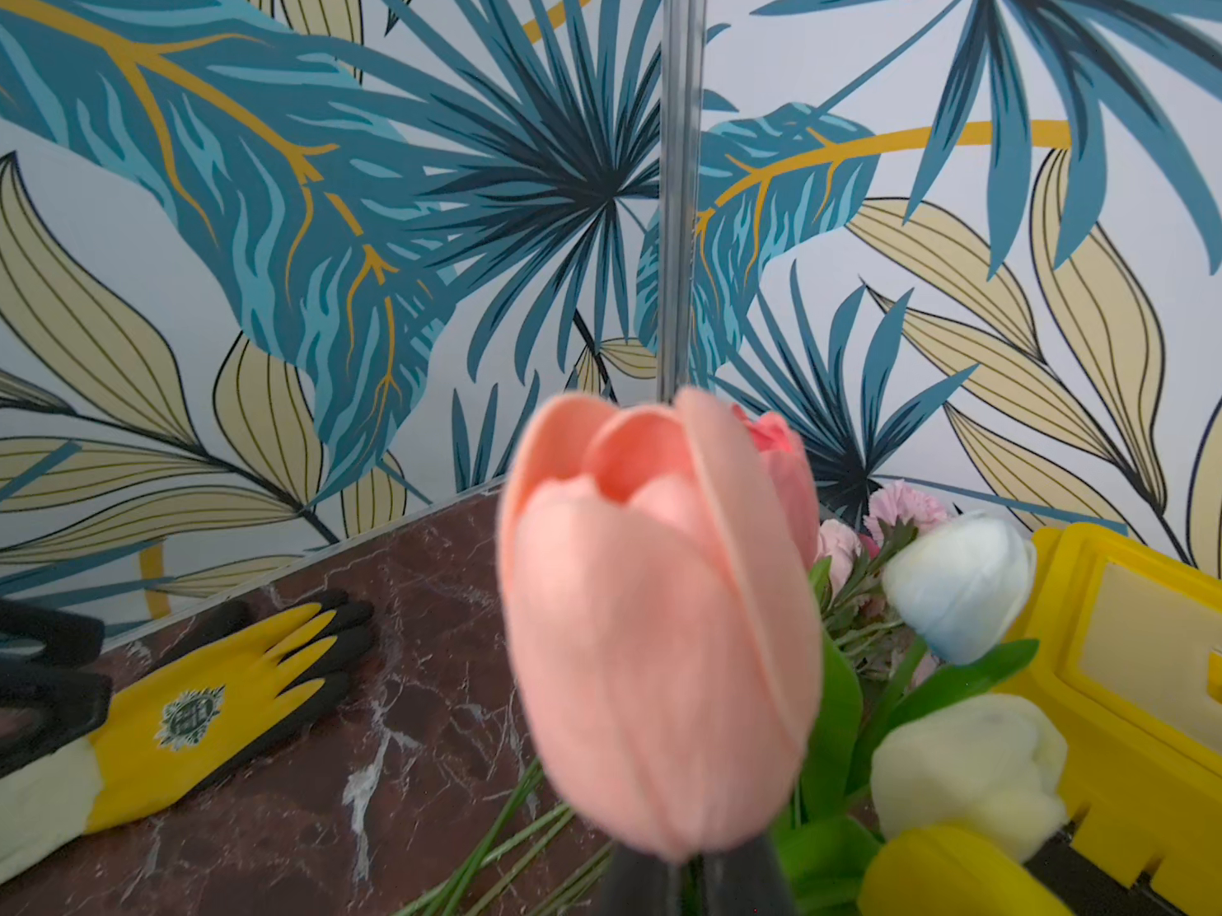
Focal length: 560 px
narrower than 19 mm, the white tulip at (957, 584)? no
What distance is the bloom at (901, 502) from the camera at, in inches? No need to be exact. about 17 in
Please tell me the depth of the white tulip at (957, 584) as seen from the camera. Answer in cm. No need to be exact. about 16 cm
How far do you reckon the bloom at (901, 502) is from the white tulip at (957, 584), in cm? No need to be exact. about 28 cm
